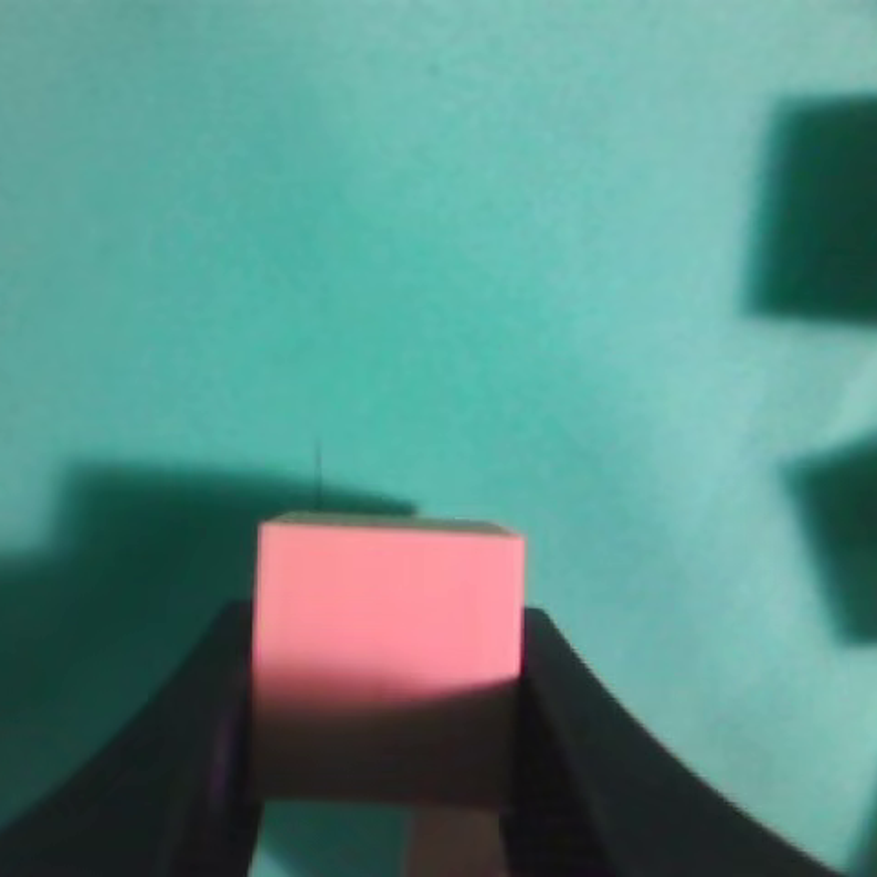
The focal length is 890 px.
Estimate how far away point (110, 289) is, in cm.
14.7
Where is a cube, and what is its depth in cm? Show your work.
Pixel: (388, 629)
Opposite edges: (252, 654), (518, 666)
Apparent size = √((518 - 252)² + (666 - 654)²) = 266 px
True size ≈ 3.0 cm
Distance = focal length · true size / apparent size = 890 · 3.0 / 266 = 10.0 cm
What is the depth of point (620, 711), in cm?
9.0
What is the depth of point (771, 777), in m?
0.146
